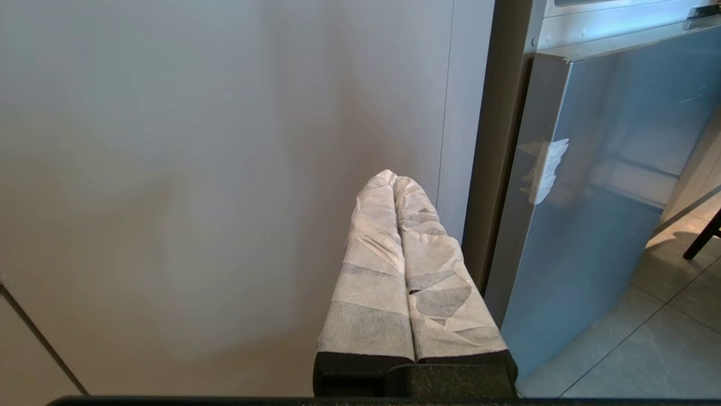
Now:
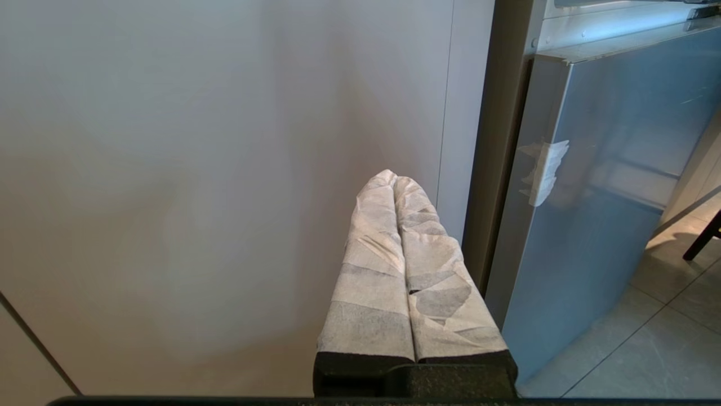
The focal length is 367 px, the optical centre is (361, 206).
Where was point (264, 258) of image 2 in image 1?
[264, 258]
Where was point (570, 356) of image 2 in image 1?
[570, 355]
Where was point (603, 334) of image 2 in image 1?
[603, 333]
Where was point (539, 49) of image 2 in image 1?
[539, 48]
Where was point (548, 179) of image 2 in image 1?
[548, 177]
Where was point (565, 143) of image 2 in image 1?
[565, 141]
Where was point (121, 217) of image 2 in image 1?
[122, 217]
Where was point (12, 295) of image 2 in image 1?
[12, 295]
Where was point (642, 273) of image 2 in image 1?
[643, 272]
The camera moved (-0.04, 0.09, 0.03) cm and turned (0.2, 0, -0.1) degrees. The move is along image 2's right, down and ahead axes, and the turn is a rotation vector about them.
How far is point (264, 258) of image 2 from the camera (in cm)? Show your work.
Same point in image 1: (264, 258)
Lens distortion: small
Without the rotation = (264, 258) rotated by (-0.2, 0, 0.1) degrees = (264, 259)
Shift in y = 259 - 258 = 1 px, too small to triangulate
Depth ≈ 41.2 cm
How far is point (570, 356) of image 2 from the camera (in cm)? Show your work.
Same point in image 1: (570, 355)
Lens distortion: small
Without the rotation = (570, 355) rotated by (-0.2, 0, 0.1) degrees = (570, 357)
Shift in y = 357 - 356 = 1 px, too small to triangulate
Depth ≈ 96.9 cm
